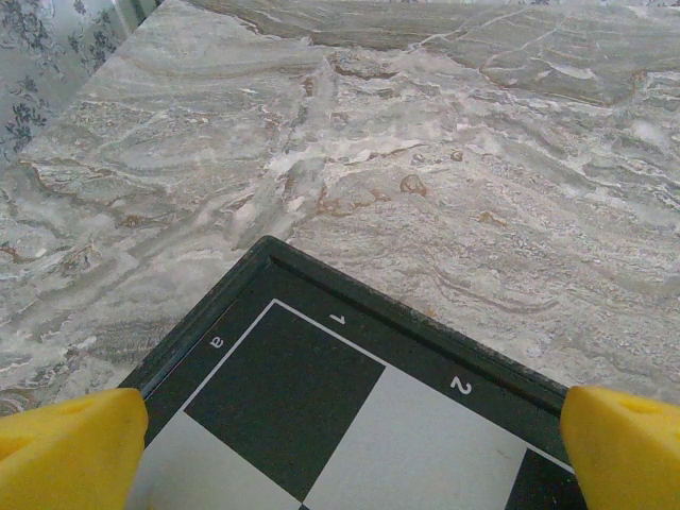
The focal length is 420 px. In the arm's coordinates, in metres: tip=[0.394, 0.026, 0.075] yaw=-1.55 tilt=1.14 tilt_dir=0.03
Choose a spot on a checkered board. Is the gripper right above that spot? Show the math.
Checkered board: at (320, 415)
Going straight down, the gripper lands at: (352, 434)
Error right in the image ≈ -0.009 m
Error up in the image ≈ 0.005 m
Image right, in the arm's axes = (cos(yaw), sin(yaw)) = (cos(-1.55), sin(-1.55)) = (0.021, -1.000)
Image up, in the arm's axes = (-sin(yaw), cos(yaw)) = (1.000, 0.021)
Move = error right × image right + error up × image up = -0.009 × (0.021, -1.000) + 0.005 × (1.000, 0.021) = (0.005, 0.009) m
New position = tip + move = (0.394, 0.026) + (0.005, 0.009) = (0.399, 0.035) m
Distance to move = √(0.005² + 0.009²) = 0.010 m
Lined up (within 0.02 m)? 0.010 < 0.02, so yes
